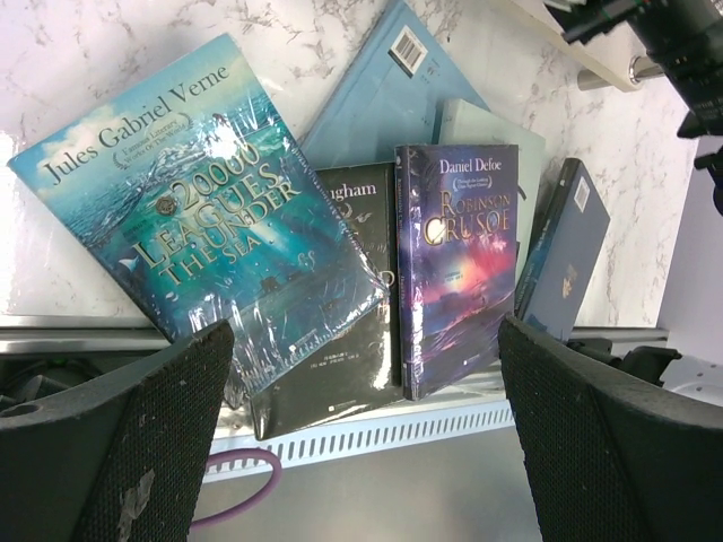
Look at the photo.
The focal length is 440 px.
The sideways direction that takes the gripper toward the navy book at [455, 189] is right.
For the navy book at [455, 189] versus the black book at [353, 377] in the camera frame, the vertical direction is up.
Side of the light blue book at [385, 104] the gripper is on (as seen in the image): left
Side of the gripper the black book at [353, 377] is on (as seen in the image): left
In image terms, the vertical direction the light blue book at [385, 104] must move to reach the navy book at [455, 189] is down.
